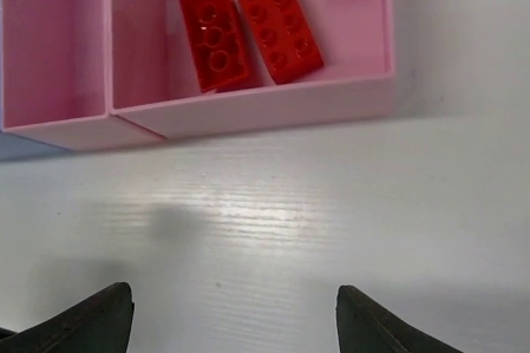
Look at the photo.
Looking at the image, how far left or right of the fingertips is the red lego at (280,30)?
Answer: 2.2 cm to the right
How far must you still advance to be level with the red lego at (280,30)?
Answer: Approx. 18.9 cm
